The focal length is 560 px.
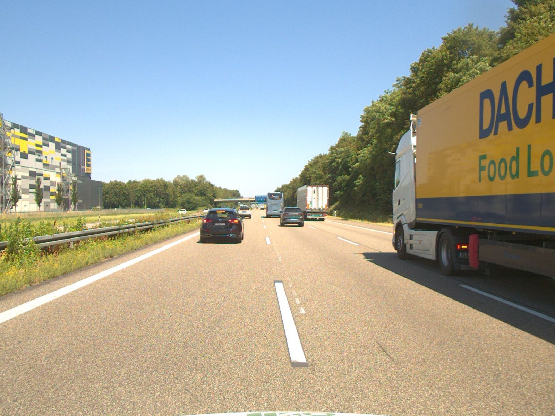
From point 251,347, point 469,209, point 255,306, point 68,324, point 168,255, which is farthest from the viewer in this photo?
point 168,255

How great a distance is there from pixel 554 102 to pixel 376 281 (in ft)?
15.8

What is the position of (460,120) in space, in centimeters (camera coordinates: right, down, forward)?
(397, -182, 1227)

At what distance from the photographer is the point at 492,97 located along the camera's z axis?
10.6 metres

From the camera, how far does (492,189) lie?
1067 centimetres

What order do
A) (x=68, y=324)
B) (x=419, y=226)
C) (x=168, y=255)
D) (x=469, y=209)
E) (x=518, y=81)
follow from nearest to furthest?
(x=68, y=324) < (x=518, y=81) < (x=469, y=209) < (x=419, y=226) < (x=168, y=255)

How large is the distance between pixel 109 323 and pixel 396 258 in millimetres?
11431

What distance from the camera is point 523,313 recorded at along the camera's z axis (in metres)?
8.25

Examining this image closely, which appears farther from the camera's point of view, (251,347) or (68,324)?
(68,324)

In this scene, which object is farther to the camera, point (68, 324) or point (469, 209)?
point (469, 209)

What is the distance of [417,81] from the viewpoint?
5688 cm

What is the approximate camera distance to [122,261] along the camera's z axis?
15.5 meters

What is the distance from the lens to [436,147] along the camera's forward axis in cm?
1383

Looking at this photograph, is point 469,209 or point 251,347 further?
point 469,209

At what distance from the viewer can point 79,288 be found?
33.7ft

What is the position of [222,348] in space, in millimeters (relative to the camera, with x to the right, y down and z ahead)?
(-601, 1463, 6127)

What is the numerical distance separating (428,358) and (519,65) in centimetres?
594

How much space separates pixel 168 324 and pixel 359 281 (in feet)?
17.8

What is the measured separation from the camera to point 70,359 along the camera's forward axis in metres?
5.48

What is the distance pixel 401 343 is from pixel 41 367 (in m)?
3.81

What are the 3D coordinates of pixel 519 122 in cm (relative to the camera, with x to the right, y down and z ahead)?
(410, -139, 962)

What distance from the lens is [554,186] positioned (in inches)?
334

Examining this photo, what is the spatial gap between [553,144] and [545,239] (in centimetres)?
201
